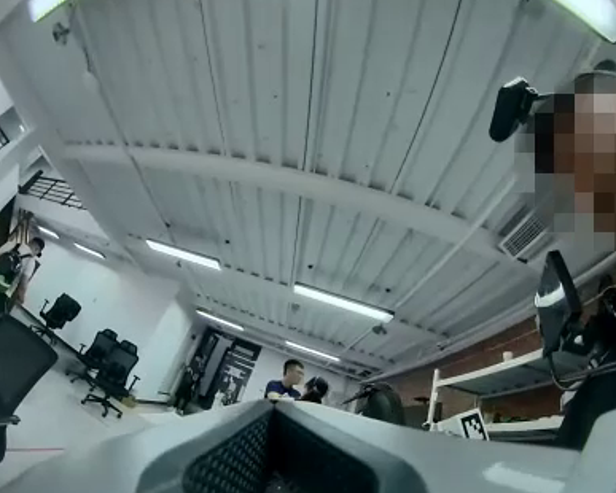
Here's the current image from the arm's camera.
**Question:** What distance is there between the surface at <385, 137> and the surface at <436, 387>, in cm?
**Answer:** I'd say 225.5 centimeters.

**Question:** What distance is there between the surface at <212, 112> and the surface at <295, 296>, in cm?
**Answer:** I'd say 277.0 centimeters.

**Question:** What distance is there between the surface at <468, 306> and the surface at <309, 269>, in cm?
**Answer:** I'd say 203.9 centimeters.

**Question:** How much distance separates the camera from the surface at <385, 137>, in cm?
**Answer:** Depth: 161.5 centimeters.

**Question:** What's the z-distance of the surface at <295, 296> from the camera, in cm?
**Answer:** Somewhere near 371.0 centimeters.

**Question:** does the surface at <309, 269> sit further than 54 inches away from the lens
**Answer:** yes

